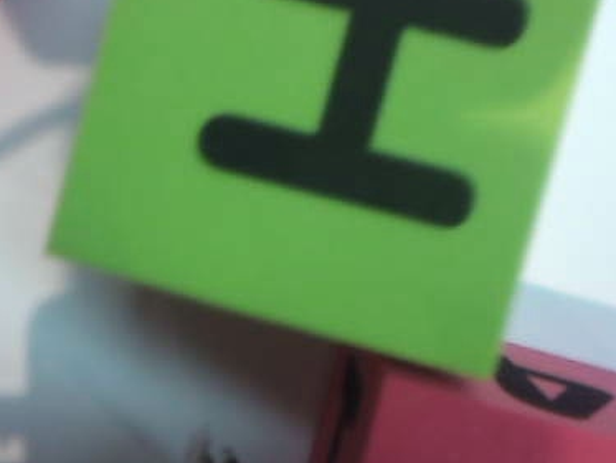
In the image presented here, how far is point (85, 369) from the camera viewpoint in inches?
5.21

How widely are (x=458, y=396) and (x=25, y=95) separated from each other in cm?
9.0

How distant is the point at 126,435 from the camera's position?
0.133 m

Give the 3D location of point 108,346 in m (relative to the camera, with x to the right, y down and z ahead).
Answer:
(-0.035, 0.020, 0.132)

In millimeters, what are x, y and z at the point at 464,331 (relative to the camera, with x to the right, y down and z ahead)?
(17, 11, 81)

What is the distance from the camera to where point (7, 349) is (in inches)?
5.19

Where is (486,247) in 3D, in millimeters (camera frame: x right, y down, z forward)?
(19, 2, 81)

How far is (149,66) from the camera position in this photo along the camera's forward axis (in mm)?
80

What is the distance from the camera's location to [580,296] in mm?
133

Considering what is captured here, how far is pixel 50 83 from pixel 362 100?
7.2 cm

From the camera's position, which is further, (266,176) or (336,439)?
(336,439)

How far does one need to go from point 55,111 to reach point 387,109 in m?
0.073

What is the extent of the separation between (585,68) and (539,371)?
0.176 ft

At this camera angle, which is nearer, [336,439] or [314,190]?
[314,190]

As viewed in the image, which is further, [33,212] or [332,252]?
[33,212]

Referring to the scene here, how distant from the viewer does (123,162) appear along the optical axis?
0.081 meters

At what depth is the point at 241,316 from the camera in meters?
0.132

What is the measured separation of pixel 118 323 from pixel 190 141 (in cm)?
6.1

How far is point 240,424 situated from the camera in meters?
0.134

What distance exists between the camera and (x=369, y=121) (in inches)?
3.15

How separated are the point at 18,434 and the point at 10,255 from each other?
0.102 feet

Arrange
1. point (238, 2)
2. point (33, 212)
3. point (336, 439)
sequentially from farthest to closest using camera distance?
1. point (33, 212)
2. point (336, 439)
3. point (238, 2)

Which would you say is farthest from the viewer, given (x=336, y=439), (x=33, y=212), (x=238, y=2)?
(x=33, y=212)
